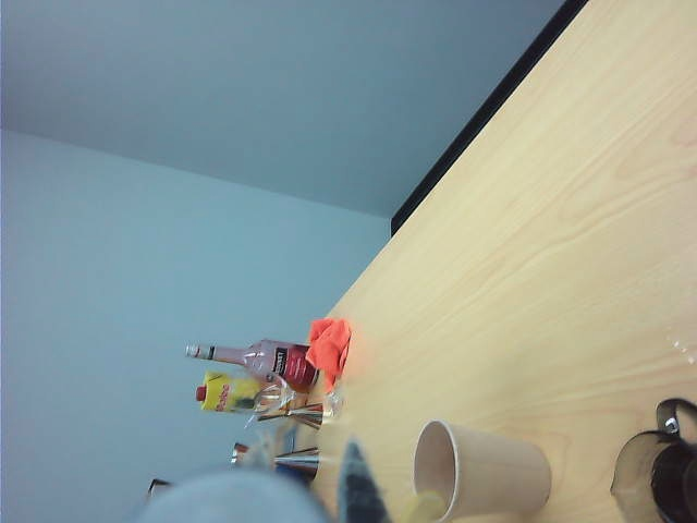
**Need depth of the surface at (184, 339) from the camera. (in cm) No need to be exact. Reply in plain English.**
Looking through the camera, the surface at (184, 339) is about 211 centimeters away.

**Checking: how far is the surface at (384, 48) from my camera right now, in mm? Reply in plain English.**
In this image, the depth of the surface at (384, 48) is roughly 1787 millimeters.

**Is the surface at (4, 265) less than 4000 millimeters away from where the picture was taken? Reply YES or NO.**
YES.

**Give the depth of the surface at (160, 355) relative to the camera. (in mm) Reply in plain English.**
The surface at (160, 355) appears at a camera distance of 2044 millimeters.

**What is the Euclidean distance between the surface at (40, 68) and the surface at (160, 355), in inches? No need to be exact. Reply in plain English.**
Going straight from the surface at (40, 68) to the surface at (160, 355) covers 48 inches.

